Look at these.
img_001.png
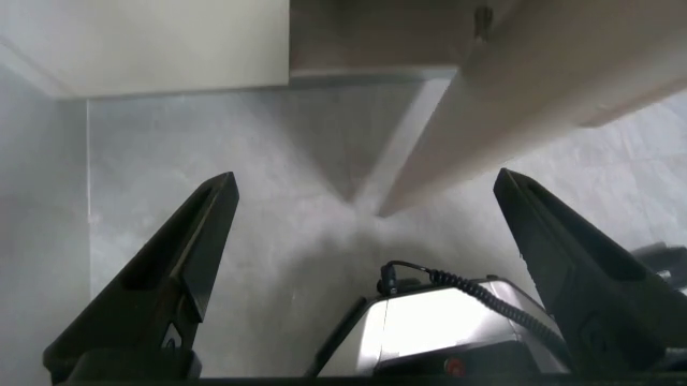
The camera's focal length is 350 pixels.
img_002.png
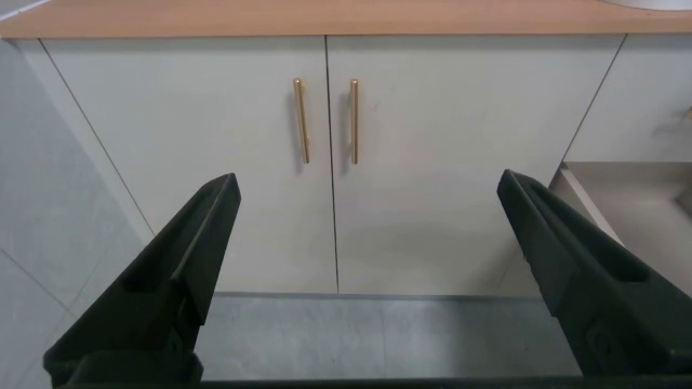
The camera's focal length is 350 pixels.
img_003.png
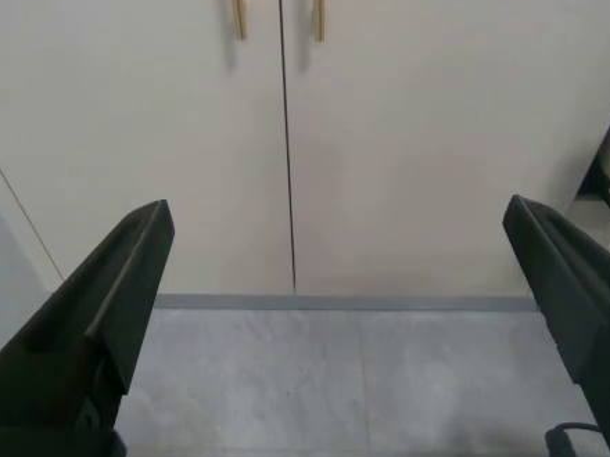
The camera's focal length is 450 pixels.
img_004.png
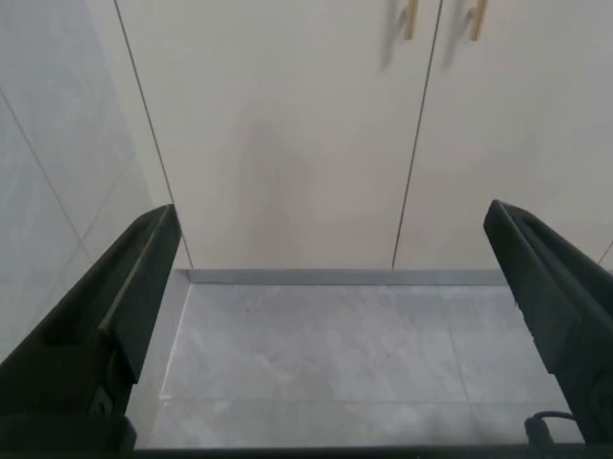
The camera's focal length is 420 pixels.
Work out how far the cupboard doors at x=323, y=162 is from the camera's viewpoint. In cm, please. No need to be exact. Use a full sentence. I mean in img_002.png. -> The cupboard doors at x=323, y=162 lie at roughly 63 cm from the camera.
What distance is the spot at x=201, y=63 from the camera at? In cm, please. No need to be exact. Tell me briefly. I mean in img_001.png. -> The spot at x=201, y=63 is at a depth of 63 cm.
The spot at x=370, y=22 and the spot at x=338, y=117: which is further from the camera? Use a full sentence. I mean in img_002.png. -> Checking the spot at x=370, y=22 against the spot at x=338, y=117, the farther from the camera turns out to be the spot at x=338, y=117.
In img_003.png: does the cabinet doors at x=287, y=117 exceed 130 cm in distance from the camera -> nope
